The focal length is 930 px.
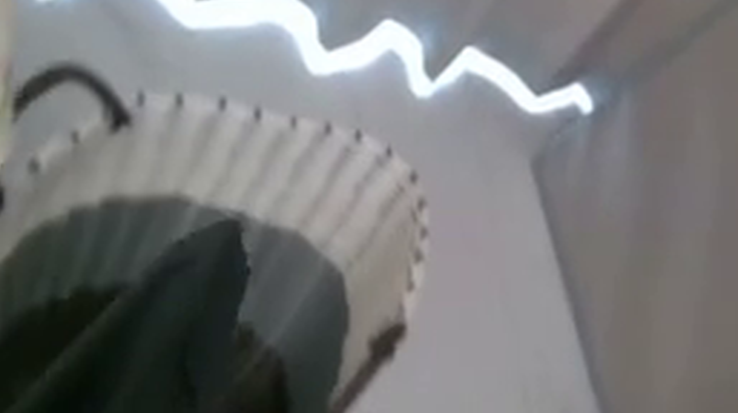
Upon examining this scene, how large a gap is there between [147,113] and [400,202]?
0.240 meters

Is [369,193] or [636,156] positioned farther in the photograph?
[636,156]

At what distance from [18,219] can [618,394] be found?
928 mm

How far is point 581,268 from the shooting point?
59.48 inches

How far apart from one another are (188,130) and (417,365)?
0.576 m

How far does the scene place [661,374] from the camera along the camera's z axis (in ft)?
4.359

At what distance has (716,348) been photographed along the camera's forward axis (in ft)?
4.111

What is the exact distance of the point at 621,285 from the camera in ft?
4.695

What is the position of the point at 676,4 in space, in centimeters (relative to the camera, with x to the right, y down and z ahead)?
(49.2, -32.4, 143.8)

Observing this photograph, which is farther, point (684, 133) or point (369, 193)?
point (684, 133)

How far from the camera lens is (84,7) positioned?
139.1cm

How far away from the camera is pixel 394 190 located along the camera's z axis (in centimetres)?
91.2

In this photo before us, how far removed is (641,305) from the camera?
1388 millimetres

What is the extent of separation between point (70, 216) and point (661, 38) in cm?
96.9

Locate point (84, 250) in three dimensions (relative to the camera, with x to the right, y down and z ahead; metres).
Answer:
(-0.284, 0.048, 1.003)

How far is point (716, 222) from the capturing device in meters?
1.299

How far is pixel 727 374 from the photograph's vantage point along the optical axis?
48.41 inches

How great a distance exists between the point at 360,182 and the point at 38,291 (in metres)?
0.344

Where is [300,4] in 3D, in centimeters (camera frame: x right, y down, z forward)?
(-10.0, -31.6, 151.8)

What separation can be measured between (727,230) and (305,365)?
0.663m
